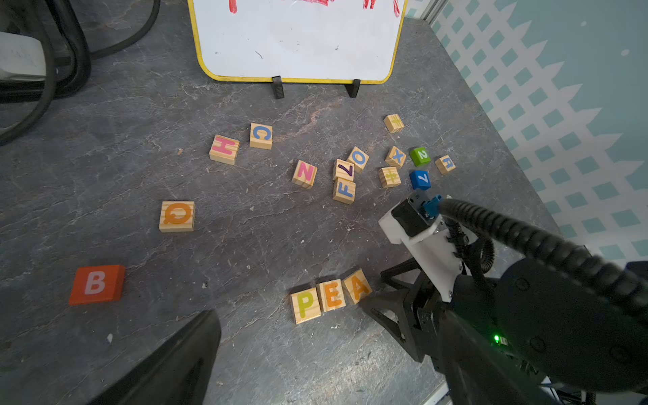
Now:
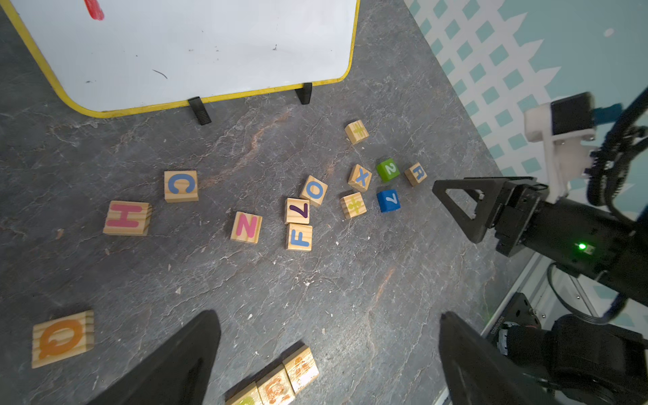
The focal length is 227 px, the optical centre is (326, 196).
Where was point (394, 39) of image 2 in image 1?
[426, 61]
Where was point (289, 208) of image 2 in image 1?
[337, 166]
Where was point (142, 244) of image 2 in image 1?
[230, 170]
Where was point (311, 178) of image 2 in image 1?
[356, 149]
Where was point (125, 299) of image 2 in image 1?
[216, 204]
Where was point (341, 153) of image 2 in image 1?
[380, 138]
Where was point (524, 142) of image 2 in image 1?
[552, 154]
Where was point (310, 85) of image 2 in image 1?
[358, 82]
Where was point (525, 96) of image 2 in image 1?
[550, 111]
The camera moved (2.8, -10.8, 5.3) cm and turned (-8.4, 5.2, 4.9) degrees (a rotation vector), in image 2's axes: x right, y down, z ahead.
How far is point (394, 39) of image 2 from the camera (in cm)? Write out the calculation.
Match in image 1: (426, 61)
Lens distortion: small, but non-square pixels can throw off triangulation
Depth by eye ≈ 51.4 cm
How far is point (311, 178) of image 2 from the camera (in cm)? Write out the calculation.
Match in image 1: (356, 149)
Lens distortion: small
Without the rotation = (356, 149) rotated by (8.4, -5.2, -4.9) degrees = (330, 112)
Shift in y = 112 - 178 = -66 px
Pixels from centre = 112 - 196 = -84 px
Depth = (focal length × move down - pixels from centre × move ahead) / shift = (227 × (-10.8) - (-84) × 5.3) / (-66) = (-2451.6 - (-445.2)) / (-66) = -2006.4 / (-66) = 30.4 cm
